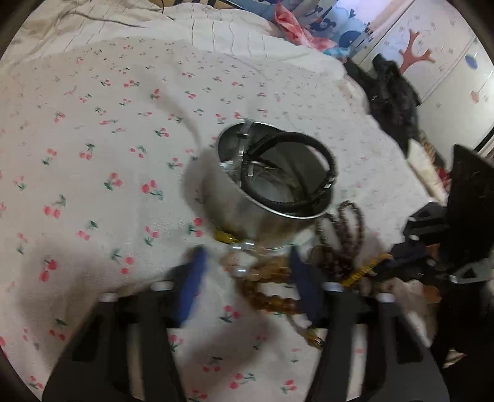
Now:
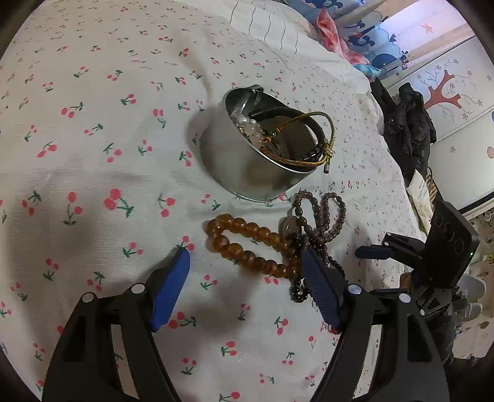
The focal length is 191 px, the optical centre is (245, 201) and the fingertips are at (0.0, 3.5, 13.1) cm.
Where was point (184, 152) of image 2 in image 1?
[192, 223]
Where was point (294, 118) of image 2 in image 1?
[296, 141]
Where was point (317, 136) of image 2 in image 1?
[326, 161]
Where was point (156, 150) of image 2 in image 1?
[163, 233]
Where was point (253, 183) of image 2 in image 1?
[273, 232]
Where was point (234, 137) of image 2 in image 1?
[239, 197]
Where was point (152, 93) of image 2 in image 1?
[136, 164]
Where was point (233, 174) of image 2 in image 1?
[248, 229]
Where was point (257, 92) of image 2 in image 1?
[249, 130]
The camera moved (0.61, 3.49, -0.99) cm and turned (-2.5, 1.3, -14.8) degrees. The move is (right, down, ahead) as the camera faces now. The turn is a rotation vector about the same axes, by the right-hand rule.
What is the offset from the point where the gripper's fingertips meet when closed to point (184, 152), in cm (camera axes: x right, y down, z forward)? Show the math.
Same point in image 1: (192, 223)
Lens distortion: small
Corrected for the turn = (192, 223) rotated by (2.5, -1.3, 14.8) degrees = (185, 200)
Parallax in y = 200 - 152 = 48 px
Pixels from centre = 200 - 201 = -1 px
Depth = (focal length * move down - pixels from centre * move ahead) / parallax = (191 * 3.49 - (-1) * (-0.99)) / 48 = (666.59 - 0.99) / 48 = 665.6 / 48 = 13.9 cm
Right of the camera: about -4.7 cm
Down from the camera: about -3.8 cm
Offset = (right, down, depth) - fingertips = (-4.7, -3.8, 13.9) - (0.0, 3.5, 13.1) = (-4.7, -7.3, 0.8) cm
If I closed now, would that point be between the fingertips? no
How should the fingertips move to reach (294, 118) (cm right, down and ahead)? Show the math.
Same point in image 1: (296, 141)
Lens distortion: too large to triangulate
Depth by eye: about 16.8 cm
Right of the camera: about 4.8 cm
Down from the camera: about -8.1 cm
Offset = (right, down, depth) - fingertips = (4.8, -8.1, 16.8) - (0.0, 3.5, 13.1) = (4.8, -11.6, 3.7) cm
If I closed now, would that point be between the fingertips? no
